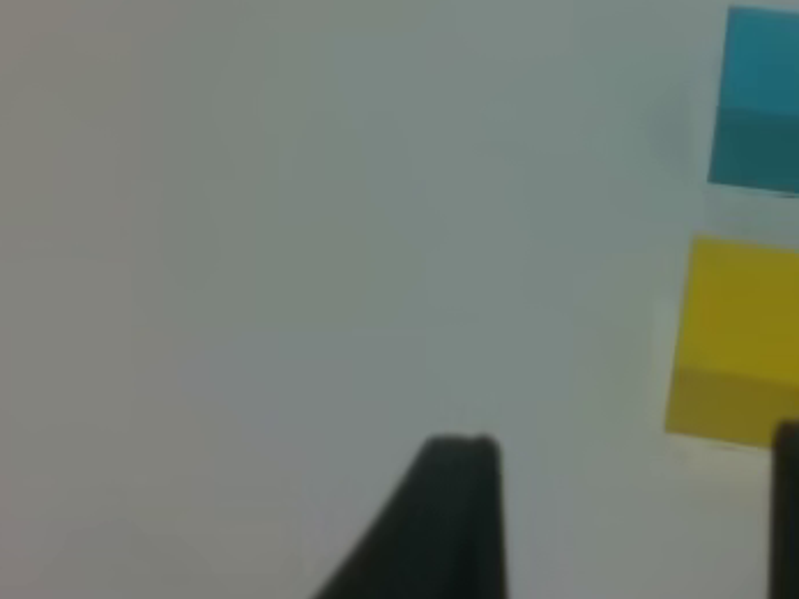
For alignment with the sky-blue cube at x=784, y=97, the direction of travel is right.
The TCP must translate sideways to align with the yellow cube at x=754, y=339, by 4 cm right.
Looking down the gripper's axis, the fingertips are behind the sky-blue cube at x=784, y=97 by 29 cm.
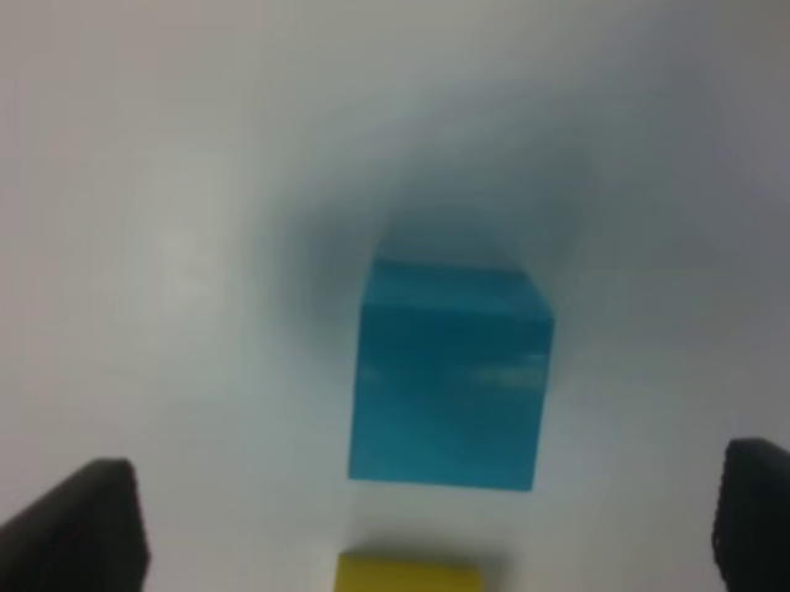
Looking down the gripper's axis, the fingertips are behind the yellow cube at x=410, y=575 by 6 cm.
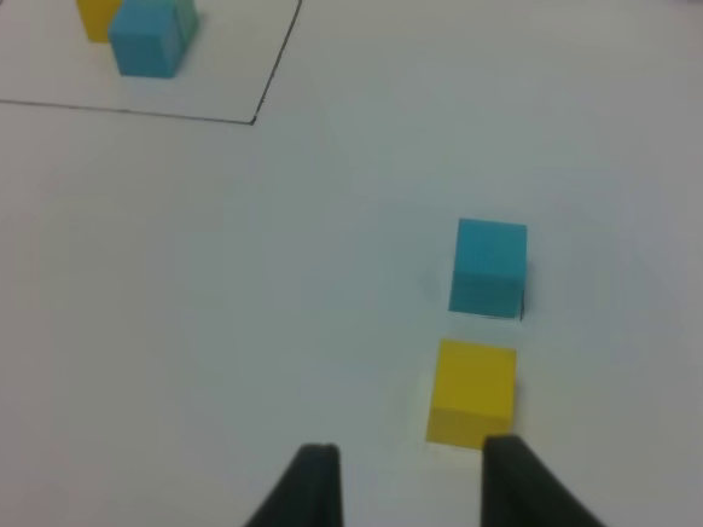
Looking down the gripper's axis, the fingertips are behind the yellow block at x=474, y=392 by 22 cm.
